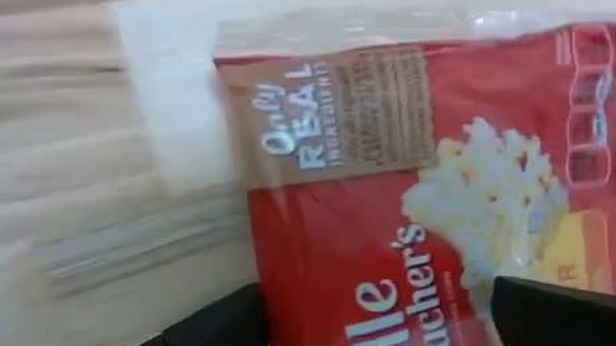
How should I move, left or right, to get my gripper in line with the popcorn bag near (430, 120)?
right
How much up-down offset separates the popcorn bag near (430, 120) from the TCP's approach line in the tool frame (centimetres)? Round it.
up 4
